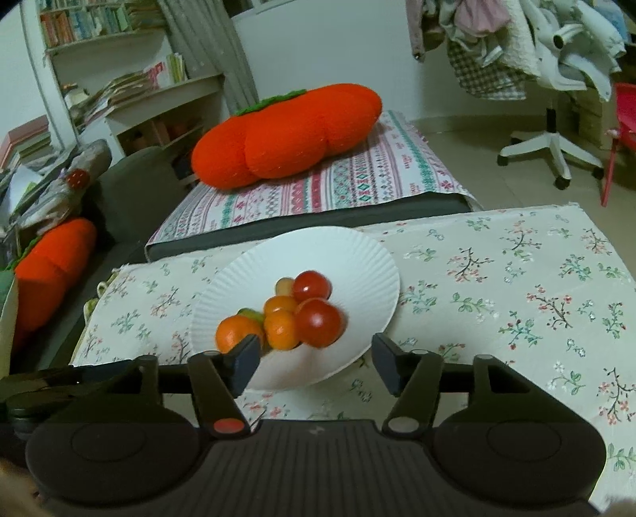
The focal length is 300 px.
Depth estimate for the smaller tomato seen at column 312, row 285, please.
Roughly 29.1 cm.
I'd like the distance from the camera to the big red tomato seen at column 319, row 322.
Roughly 23.5 cm.
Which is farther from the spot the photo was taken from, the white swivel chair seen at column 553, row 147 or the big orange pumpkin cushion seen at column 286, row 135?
The white swivel chair.
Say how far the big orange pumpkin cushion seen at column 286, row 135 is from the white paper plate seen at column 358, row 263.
Roughly 21.6 cm.
